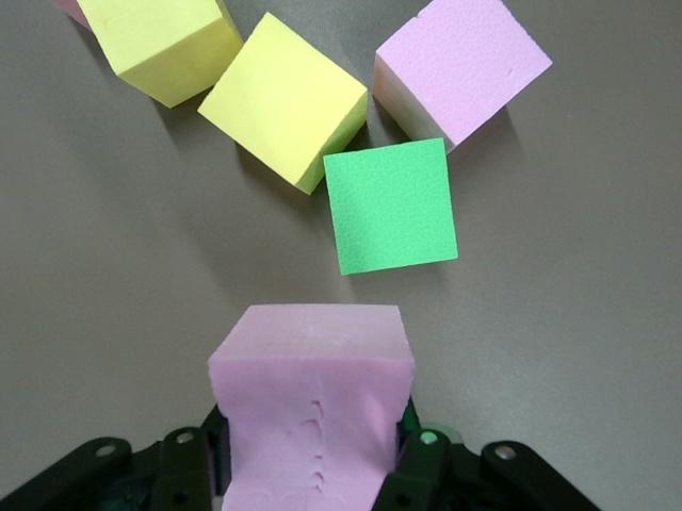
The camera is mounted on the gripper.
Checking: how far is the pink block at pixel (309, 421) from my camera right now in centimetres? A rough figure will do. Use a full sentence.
In camera coordinates, the pink block at pixel (309, 421) has a depth of 12cm.
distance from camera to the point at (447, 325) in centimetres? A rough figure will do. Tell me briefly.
From the lens, the point at (447, 325) is about 27cm away.
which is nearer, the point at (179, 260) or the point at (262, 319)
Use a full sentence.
Checking the point at (179, 260) against the point at (262, 319), the one with less depth is the point at (262, 319).
